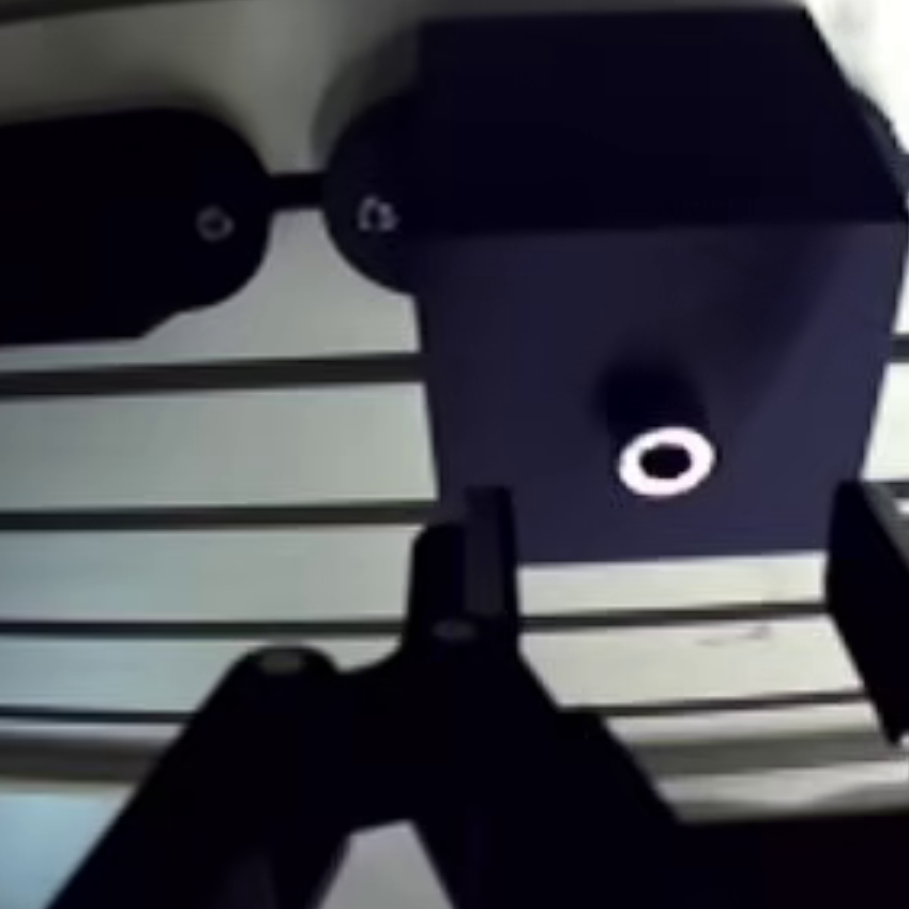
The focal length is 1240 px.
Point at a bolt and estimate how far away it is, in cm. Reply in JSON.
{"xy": [663, 444], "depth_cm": 19.5}
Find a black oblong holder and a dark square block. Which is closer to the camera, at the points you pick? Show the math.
Black oblong holder: at (36, 229), depth ≈ 24.0 cm
Dark square block: at (663, 178), depth ≈ 18.1 cm
Compare the depths: 18.1 < 24.0
Closer: dark square block
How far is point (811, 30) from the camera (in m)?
0.21
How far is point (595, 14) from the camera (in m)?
0.22
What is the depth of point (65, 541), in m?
0.33
